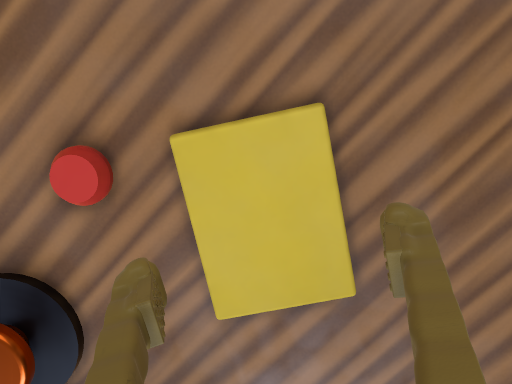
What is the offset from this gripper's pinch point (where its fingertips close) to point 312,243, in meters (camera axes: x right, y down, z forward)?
(0.028, 0.002, 0.059)

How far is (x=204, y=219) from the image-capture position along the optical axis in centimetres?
22.9

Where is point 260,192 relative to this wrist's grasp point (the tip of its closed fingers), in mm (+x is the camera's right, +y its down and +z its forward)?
(-4, -28, 53)

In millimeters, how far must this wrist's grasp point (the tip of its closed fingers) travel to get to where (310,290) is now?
78

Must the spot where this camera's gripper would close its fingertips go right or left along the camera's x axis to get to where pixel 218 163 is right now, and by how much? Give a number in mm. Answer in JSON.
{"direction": "left", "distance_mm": 28}

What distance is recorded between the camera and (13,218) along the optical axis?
9.47 inches

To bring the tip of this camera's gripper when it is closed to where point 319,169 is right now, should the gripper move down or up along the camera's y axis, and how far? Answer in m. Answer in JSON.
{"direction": "up", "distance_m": 0.041}

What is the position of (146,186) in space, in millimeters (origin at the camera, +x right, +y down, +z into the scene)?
(-66, -3, 233)

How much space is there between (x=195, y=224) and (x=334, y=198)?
0.083 m

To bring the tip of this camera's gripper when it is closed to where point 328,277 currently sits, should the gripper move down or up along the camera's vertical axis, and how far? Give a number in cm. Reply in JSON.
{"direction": "down", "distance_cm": 2.4}

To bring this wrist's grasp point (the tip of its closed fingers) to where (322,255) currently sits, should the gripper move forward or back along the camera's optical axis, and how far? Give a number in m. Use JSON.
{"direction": "forward", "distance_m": 0.060}

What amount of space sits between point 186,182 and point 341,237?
0.097m

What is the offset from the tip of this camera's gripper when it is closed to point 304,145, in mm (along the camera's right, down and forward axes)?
(21, -55, 46)

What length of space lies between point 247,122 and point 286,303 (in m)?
0.113

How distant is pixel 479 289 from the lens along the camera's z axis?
24.2cm

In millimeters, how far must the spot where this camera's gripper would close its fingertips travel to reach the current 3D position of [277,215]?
58

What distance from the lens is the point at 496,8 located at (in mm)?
205

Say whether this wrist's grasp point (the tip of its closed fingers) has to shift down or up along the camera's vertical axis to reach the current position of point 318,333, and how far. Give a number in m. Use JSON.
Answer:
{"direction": "down", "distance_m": 0.064}

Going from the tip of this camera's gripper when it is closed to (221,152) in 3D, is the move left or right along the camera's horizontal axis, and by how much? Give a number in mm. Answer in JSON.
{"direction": "left", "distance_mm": 26}

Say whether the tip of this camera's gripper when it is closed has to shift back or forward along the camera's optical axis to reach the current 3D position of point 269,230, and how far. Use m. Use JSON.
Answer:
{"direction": "forward", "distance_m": 0.058}
